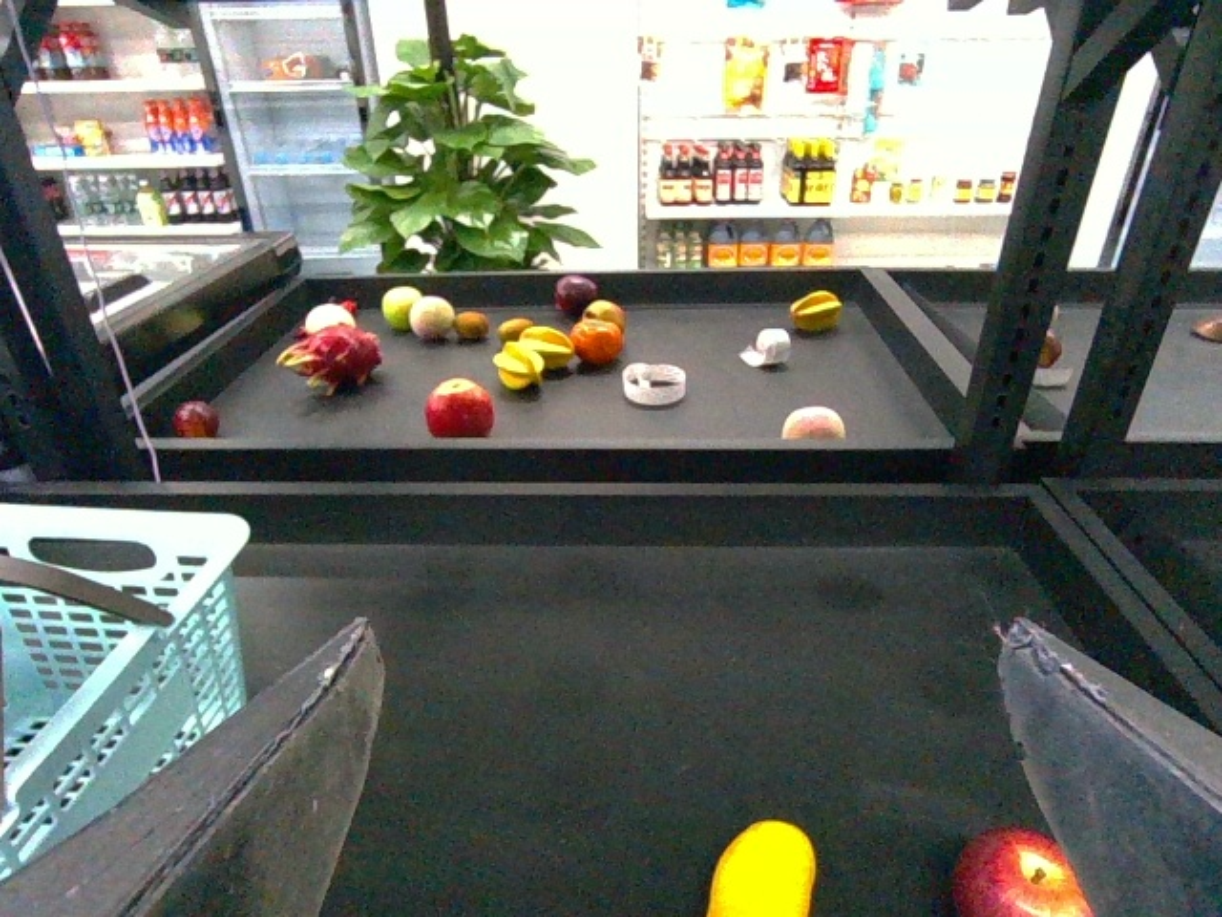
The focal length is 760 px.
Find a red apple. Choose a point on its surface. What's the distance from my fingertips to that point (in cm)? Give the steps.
Where the fingertips would meet: pixel (672, 637), depth ≈ 10.0 cm
Red apple: pixel (461, 405), depth ≈ 102.2 cm
Forward = object depth - fingertip depth = 102.2 - 10.0 = 92.2 cm
Right of the fingertips ≈ -21.1 cm
Down from the fingertips ≈ -10.5 cm
Straight-line distance = √(forward² + right² + down²) = √(92.2² + (-21.1)² + (-10.5)²) = 95.2 cm
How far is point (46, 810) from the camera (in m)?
0.409
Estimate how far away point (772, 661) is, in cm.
69.4
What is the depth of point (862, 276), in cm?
145.7
